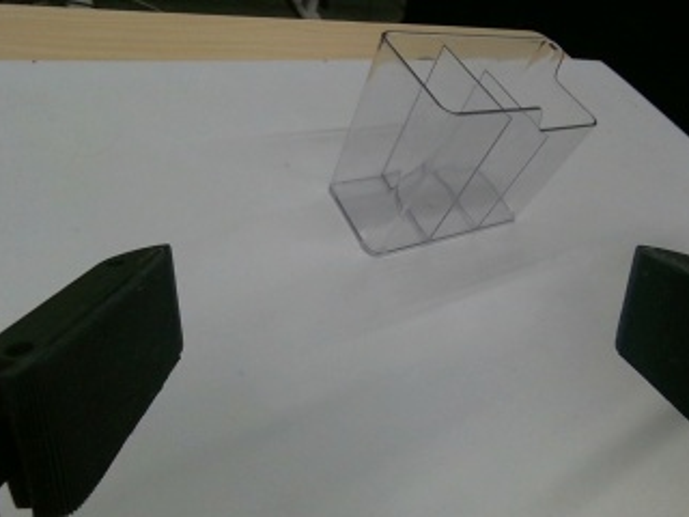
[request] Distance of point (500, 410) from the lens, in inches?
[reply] It's roughly 9.1 inches from the lens.
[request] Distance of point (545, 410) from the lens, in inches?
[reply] It's roughly 9.4 inches from the lens.
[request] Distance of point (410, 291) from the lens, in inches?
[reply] It's roughly 10.3 inches from the lens.
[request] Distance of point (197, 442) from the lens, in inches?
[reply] It's roughly 7.4 inches from the lens.
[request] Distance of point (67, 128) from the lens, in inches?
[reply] It's roughly 10.5 inches from the lens.
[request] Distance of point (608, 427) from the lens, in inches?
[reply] It's roughly 9.6 inches from the lens.
